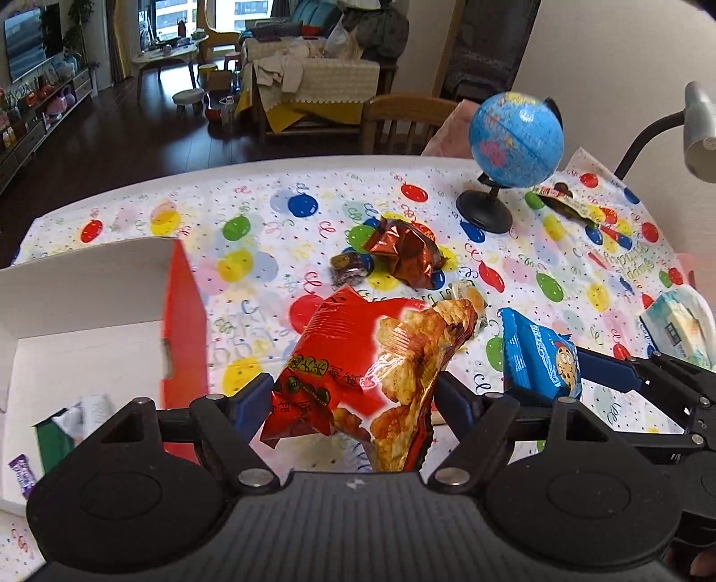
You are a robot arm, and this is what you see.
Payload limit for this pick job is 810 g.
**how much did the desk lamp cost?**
Can't tell the lamp's price from a photo.

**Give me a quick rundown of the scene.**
A gripper is holding a packet over a table with a patterned cloth. Other wrapped items, an open box, a globe and a lamp are on or around the table. Behind it is a living area with a dark floor, more furniture and a window.

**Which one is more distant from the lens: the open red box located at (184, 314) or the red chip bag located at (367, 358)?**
the open red box

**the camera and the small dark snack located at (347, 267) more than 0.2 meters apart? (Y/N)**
Y

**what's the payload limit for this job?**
810 g

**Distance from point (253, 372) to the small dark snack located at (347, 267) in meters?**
around 0.145 meters

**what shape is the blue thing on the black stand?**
Round, like a ball

